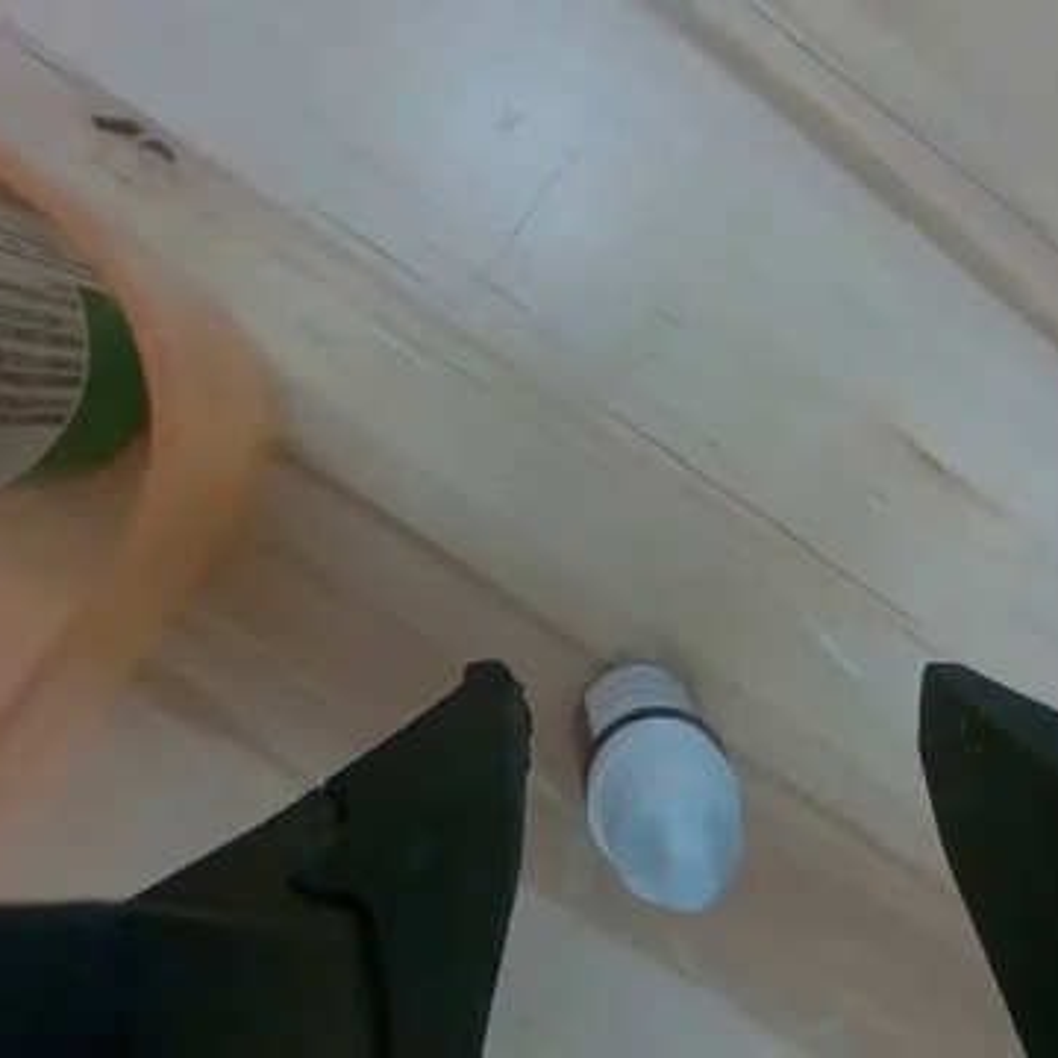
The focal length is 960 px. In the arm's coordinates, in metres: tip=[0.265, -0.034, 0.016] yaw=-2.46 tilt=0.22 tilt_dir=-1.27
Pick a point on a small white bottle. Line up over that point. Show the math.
Small white bottle: at (656, 786)
Spot straight below the gripper: (687, 624)
Gap right in the image ~ -0.008 m
Gap up in the image ~ -0.010 m
Image right, in the arm's axes = (cos(yaw), sin(yaw)) = (cos(-2.46), sin(-2.46)) = (-0.777, -0.630)
Image up, in the arm's axes = (-sin(yaw), cos(yaw)) = (0.630, -0.777)
Move = gap right * image right + gap up * image up = -0.008 * (-0.777, -0.630) + (-0.010) * (0.630, -0.777) = (0.000, 0.013) m
New position = tip + move = (0.265, -0.034) + (0.000, 0.013) = (0.265, -0.021) m
Length of the move = sqrt(0.000**2 + 0.013**2) = 0.013 m
Lined up before the move (within 0.02 m)? 0.013 < 0.02, so yes
